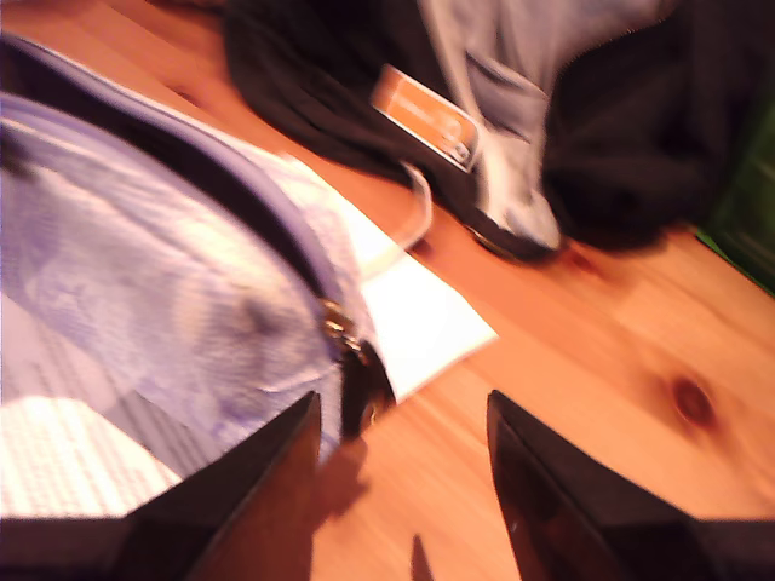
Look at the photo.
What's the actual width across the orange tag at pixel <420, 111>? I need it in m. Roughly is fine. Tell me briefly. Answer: The real-world width of the orange tag at pixel <420, 111> is close to 0.04 m.
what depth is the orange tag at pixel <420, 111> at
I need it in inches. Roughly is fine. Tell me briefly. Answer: The camera is separated from the orange tag at pixel <420, 111> by 17 in.
